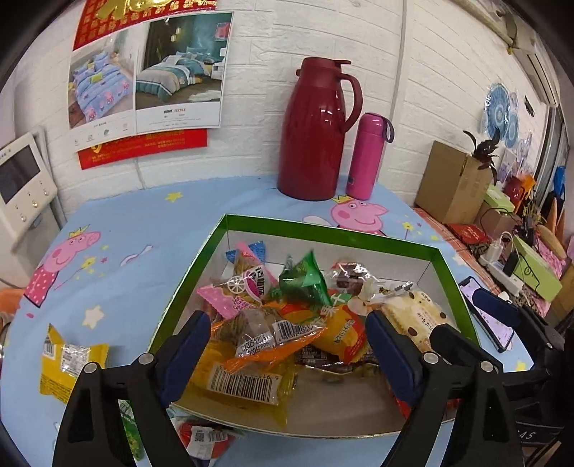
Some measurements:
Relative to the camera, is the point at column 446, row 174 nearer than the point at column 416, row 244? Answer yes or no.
no

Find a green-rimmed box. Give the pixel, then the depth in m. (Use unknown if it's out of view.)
column 323, row 232, 0.250 m

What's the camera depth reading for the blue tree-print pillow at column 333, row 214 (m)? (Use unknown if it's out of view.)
unknown

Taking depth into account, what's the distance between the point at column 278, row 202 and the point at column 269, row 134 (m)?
0.181 m

